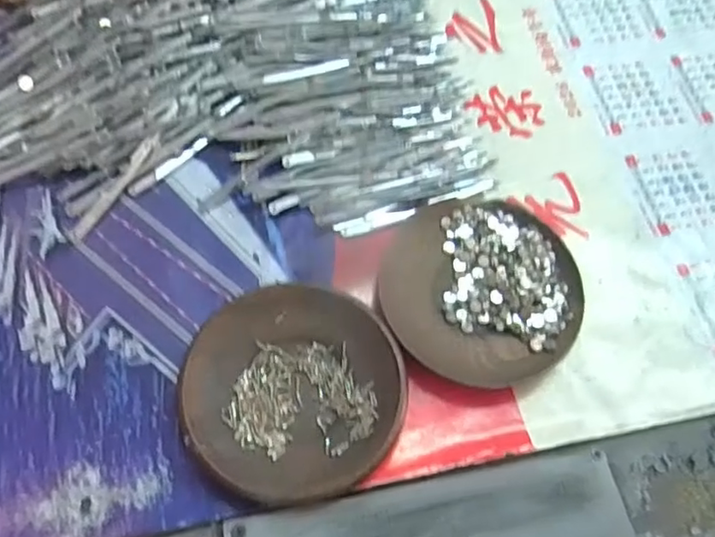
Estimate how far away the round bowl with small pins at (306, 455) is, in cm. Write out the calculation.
Edges: (178, 394), (407, 394)
True size ~ 12.0 cm
Apparent size = 407 - 178 = 229 px
Focal length ~ 600 px
Depth = focal length * true size / apparent size = 600 * 12.0 / 229 = 31.4 cm
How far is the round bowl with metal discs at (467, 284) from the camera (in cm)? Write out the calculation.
Edges: (376, 295), (583, 295)
True size ~ 12.0 cm
Apparent size = 583 - 376 = 207 px
Depth = focal length * true size / apparent size = 600 * 12.0 / 207 = 34.8 cm
